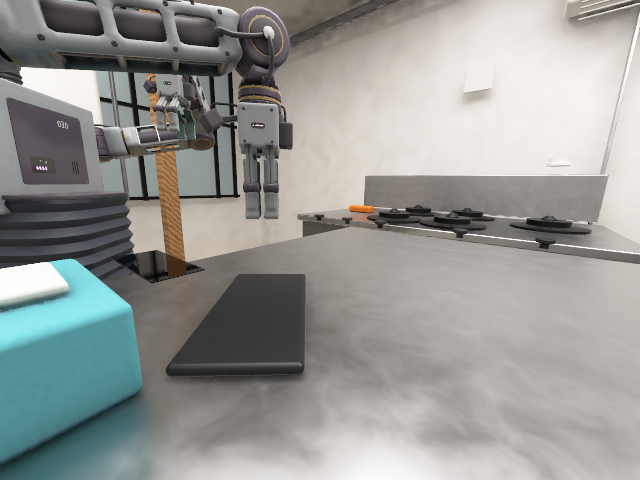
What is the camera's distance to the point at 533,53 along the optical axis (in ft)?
6.77

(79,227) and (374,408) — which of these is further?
(79,227)

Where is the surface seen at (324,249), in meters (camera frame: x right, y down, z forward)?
(0.014, 0.029, 0.789)

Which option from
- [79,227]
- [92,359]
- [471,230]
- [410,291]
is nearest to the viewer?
[92,359]

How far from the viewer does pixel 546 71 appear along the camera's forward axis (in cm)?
203.4

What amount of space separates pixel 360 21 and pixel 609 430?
12.130 ft

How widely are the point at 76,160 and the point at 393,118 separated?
2.76 m

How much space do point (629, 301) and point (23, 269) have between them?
2.862 feet

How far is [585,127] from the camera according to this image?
1951 millimetres

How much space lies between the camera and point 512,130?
7.265 feet

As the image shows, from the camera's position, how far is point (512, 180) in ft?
5.72

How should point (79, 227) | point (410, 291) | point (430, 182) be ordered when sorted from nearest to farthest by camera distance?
point (410, 291) < point (79, 227) < point (430, 182)

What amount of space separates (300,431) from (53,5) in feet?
1.54

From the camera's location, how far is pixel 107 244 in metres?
0.74

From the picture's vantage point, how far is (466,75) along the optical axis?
2.26m

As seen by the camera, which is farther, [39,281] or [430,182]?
[430,182]

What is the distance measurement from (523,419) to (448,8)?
128.26 inches

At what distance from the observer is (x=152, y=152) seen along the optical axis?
100.9 centimetres

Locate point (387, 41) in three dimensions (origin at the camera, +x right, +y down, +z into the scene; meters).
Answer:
(0.707, -2.078, 2.728)

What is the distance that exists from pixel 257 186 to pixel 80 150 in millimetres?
757

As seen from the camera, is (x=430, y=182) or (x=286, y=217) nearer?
(x=430, y=182)

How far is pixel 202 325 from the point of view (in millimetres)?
331

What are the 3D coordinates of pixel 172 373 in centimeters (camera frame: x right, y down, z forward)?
(-14.5, 13.1, 25.7)
